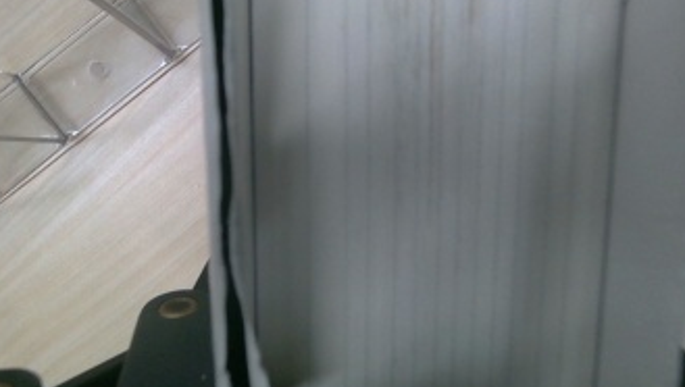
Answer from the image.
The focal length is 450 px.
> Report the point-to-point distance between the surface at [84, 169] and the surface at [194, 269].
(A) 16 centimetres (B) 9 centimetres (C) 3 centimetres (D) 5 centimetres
B
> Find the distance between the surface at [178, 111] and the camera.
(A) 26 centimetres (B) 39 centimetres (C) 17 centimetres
A
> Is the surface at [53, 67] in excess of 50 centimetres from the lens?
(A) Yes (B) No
B
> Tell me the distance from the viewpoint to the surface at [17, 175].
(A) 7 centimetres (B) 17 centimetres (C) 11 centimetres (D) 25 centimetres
D
